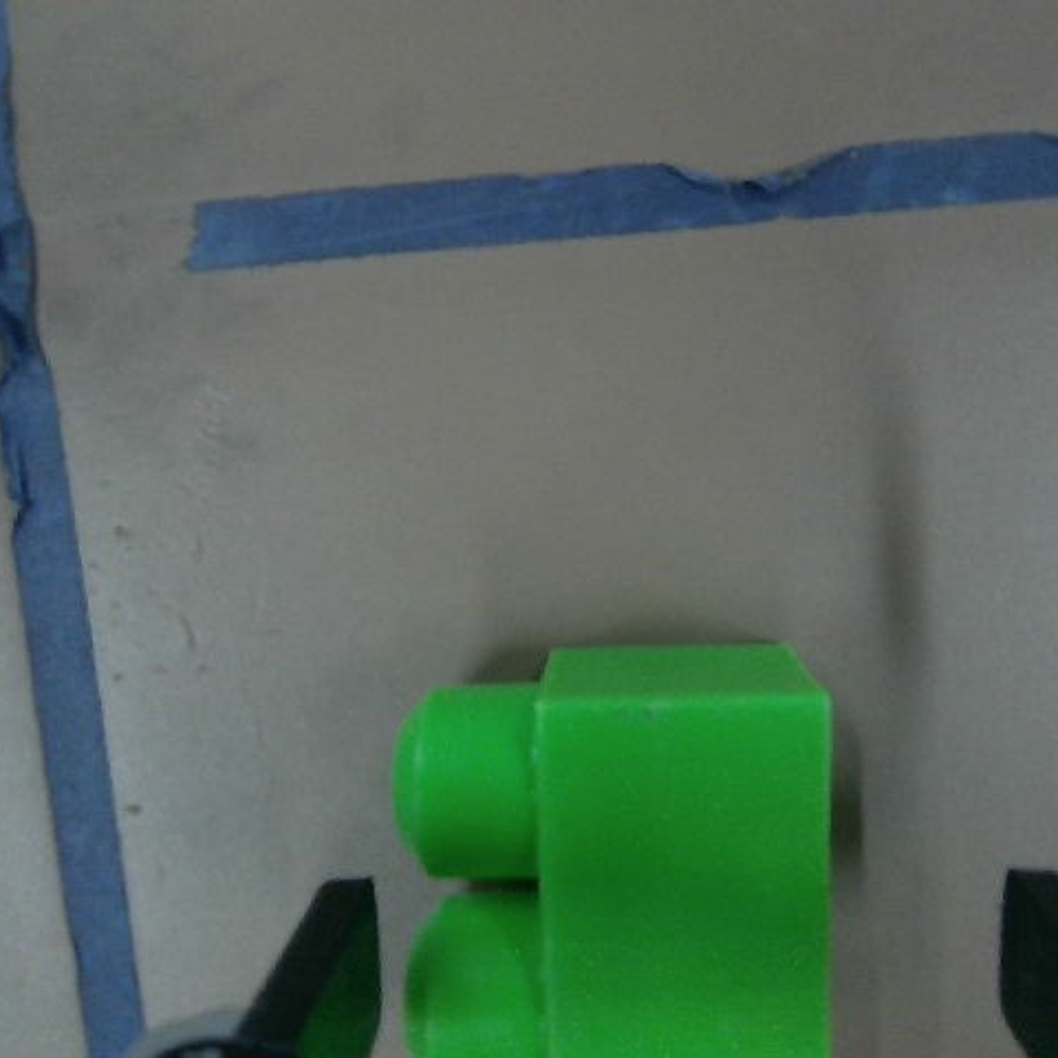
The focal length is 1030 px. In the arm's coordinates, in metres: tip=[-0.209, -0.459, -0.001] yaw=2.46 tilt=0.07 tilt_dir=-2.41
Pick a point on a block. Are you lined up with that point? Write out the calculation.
Block: pixel (671, 849)
Spot straight below the gripper: (683, 898)
Offset right in the image ≈ -0.004 m
Offset up in the image ≈ 0.017 m
Image right, in the arm's axes = (cos(yaw), sin(yaw)) = (cos(2.46), sin(2.46)) = (-0.777, 0.630)
Image up, in the arm's axes = (-sin(yaw), cos(yaw)) = (-0.630, -0.777)
Move = offset right × image right + offset up × image up = -0.004 × (-0.777, 0.630) + 0.017 × (-0.630, -0.777) = (-0.008, -0.016) m
Target = tip + move = (-0.209, -0.459) + (-0.008, -0.016) = (-0.217, -0.475) m
Distance to move = √((-0.008)² + (-0.016)²) = 0.018 m
Lined up (within 0.02 m)? 0.018 < 0.02, so yes
